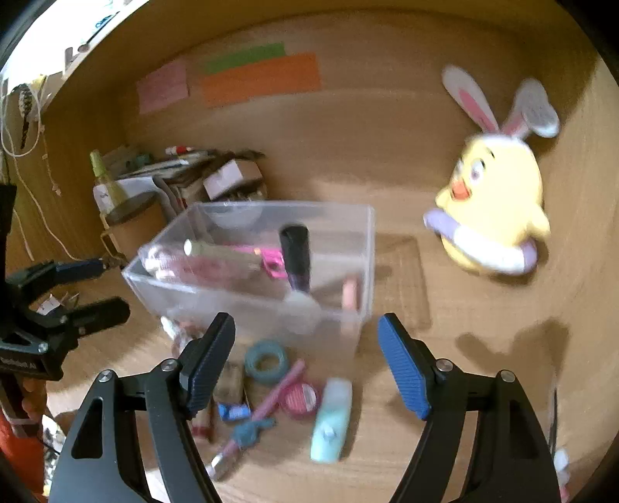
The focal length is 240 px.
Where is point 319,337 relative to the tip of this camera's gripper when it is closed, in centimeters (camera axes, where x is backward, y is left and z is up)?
(-6.0, -1.1, -3.0)

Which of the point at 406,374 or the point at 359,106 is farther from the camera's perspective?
the point at 359,106

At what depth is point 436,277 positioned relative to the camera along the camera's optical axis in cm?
26.8

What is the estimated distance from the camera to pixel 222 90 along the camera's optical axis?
1.022ft

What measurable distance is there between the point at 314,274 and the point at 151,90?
0.484m

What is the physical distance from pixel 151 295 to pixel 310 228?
8.28 inches

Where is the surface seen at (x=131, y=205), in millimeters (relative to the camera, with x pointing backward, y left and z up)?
(-274, 250, 75)

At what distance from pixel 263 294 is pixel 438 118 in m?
0.345

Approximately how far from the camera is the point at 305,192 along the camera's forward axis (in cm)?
40.1

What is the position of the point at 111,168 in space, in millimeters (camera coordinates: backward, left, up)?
(-322, 370, 169)

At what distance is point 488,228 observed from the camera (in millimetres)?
196

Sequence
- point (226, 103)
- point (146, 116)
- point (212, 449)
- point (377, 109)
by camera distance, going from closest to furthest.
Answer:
point (212, 449) < point (377, 109) < point (226, 103) < point (146, 116)

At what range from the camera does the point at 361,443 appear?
14.0 cm

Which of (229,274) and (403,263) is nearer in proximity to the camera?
(229,274)

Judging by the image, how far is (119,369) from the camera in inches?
7.70

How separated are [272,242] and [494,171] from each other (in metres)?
0.299

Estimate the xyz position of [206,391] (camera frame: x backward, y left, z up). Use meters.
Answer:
(-0.070, 0.035, -0.048)

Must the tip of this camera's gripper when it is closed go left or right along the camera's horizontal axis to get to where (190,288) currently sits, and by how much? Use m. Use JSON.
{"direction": "left", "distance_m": 0.100}

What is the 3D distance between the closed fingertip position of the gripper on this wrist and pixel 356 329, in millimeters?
59

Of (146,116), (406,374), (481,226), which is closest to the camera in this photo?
(406,374)

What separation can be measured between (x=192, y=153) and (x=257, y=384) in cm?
37.2

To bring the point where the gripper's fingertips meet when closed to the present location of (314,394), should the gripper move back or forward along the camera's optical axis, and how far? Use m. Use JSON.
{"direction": "forward", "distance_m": 0.041}

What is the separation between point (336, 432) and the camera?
0.141 m

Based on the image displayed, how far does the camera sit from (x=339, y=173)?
366 mm

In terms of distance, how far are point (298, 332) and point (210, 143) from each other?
1.215 feet

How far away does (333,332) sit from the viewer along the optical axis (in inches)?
7.05

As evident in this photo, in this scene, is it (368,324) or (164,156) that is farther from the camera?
(164,156)
